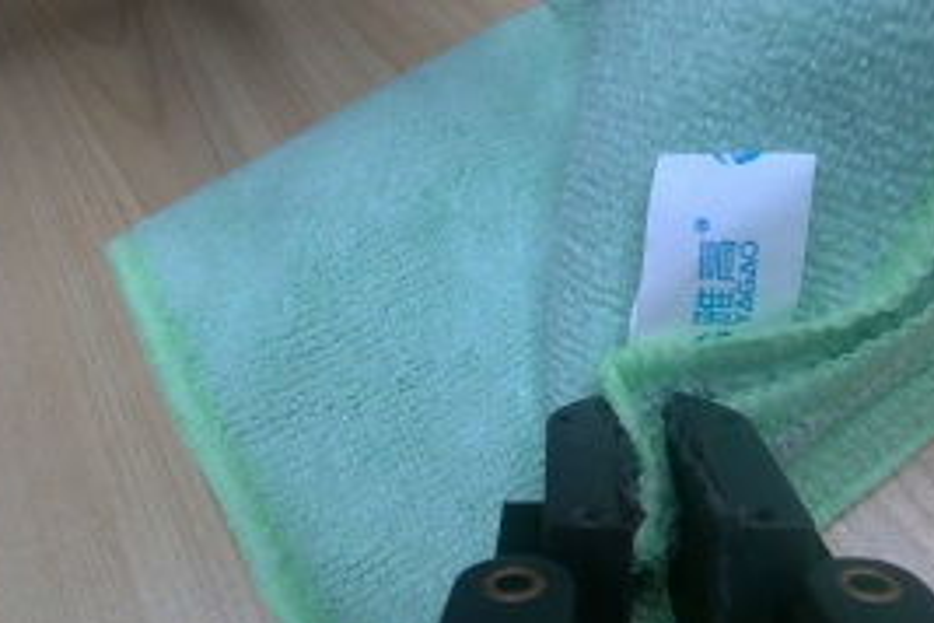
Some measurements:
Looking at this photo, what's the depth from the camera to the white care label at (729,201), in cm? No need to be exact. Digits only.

9

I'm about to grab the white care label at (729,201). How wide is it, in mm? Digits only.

19

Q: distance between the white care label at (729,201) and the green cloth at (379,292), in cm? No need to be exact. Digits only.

7

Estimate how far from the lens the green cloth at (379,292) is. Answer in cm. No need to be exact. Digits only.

14

